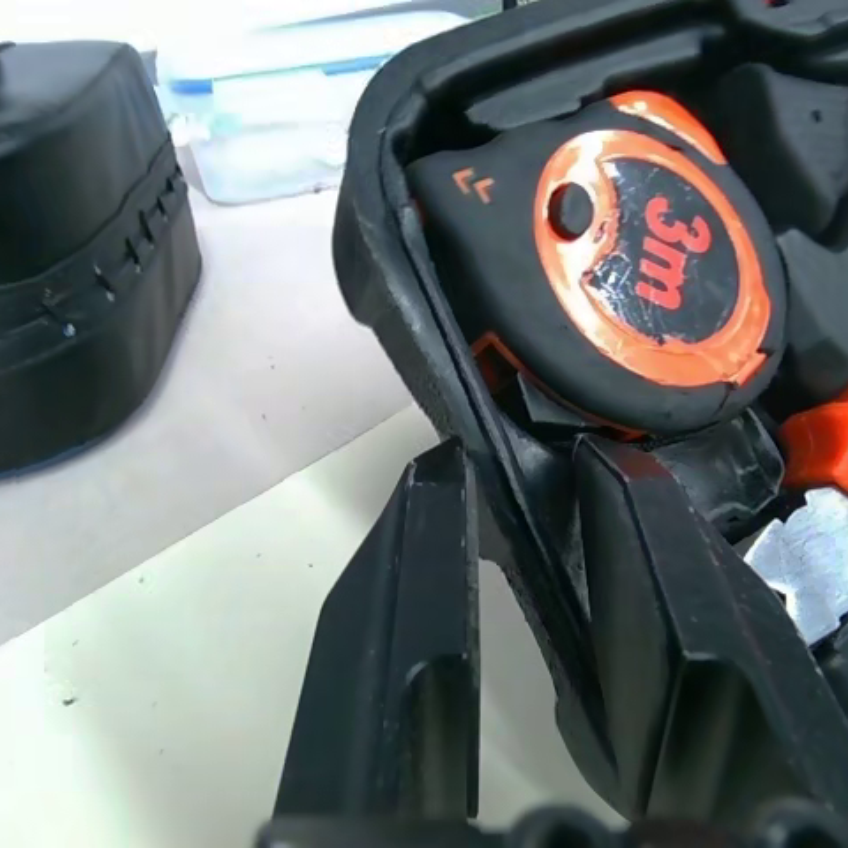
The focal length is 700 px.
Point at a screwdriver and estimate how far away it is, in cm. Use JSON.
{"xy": [808, 142], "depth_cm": 13.1}
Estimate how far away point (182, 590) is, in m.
0.180
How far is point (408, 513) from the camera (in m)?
0.079
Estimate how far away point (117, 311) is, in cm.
22.2
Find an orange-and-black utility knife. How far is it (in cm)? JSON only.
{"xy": [603, 251], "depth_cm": 10.3}
